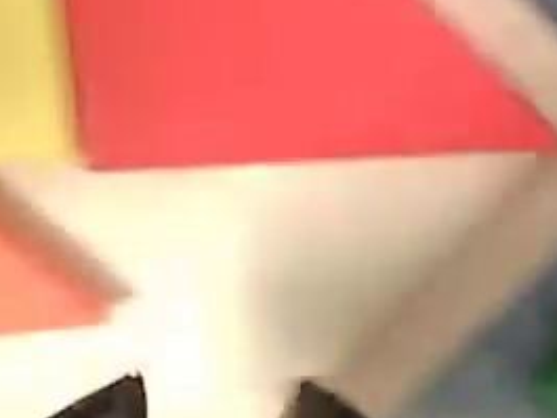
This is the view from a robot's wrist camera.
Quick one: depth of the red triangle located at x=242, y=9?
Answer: The red triangle located at x=242, y=9 sits about 132 mm away.
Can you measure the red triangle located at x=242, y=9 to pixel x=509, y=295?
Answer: Around 59 mm, point to point.
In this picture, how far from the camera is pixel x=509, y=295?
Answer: Estimated at 148 mm.
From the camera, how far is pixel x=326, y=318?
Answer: Somewhere near 152 mm.
